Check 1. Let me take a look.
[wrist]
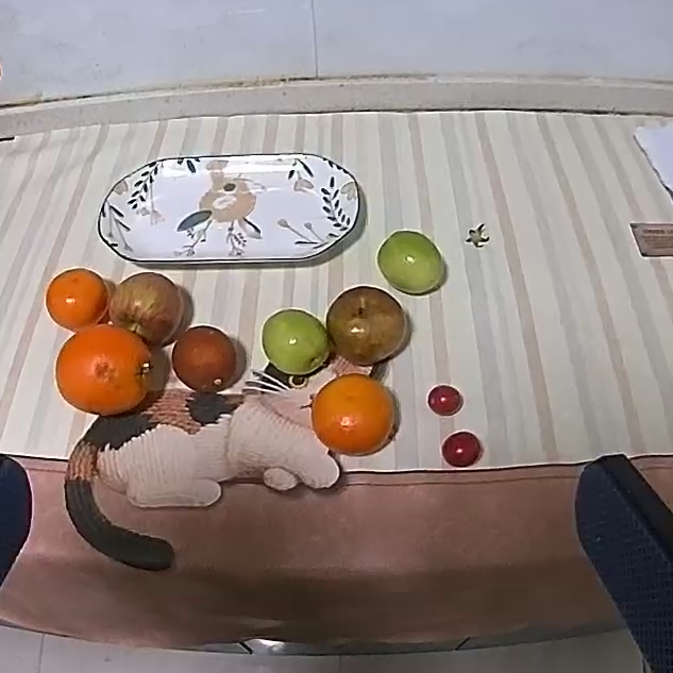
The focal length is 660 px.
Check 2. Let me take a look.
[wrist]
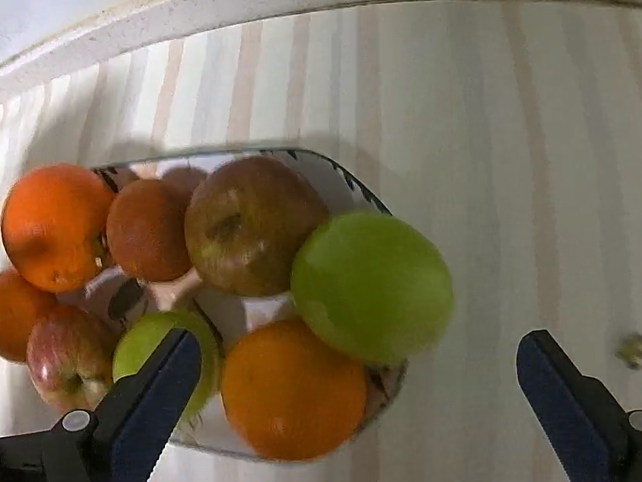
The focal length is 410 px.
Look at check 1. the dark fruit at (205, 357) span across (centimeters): 6.4
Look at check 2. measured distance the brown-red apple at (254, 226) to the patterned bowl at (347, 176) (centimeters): 5.6
